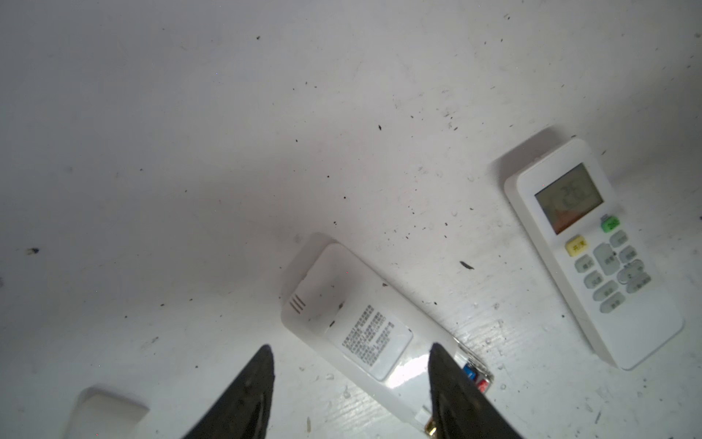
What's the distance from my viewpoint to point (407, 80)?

Depth: 16.4 cm.

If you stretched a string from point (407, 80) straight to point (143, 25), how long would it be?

Around 17.4 cm.

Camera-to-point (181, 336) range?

Estimated at 15.1 cm.

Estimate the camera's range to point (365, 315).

The camera is 13.9 cm from point (365, 315).

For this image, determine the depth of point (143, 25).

About 15.8 cm.

